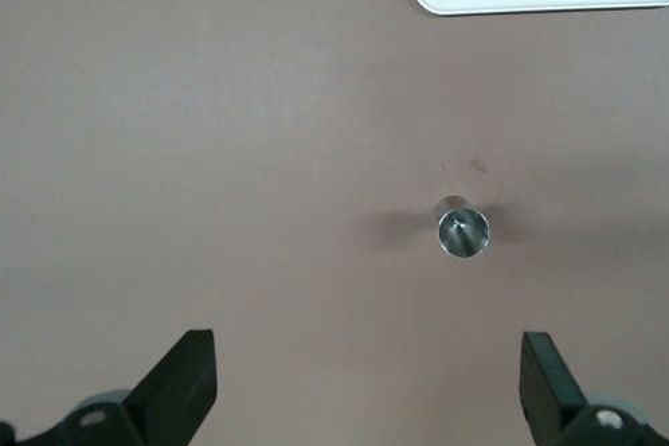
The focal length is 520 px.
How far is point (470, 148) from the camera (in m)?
0.588
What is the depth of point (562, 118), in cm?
58.3
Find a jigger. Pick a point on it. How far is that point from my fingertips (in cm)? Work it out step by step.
Where the fingertips would meet: pixel (367, 362), depth ≈ 16.4 cm
Jigger: pixel (460, 231), depth ≈ 48.3 cm
Ahead = object depth − fingertip depth = 48.3 − 16.4 = 31.9 cm
Right of the fingertips ≈ 6.5 cm
Down from the fingertips ≈ -0.1 cm
Straight-line distance = √(ahead² + right² + down²) = √(31.9² + 6.5² + (-0.1)²) = 32.6 cm
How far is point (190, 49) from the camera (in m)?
0.584
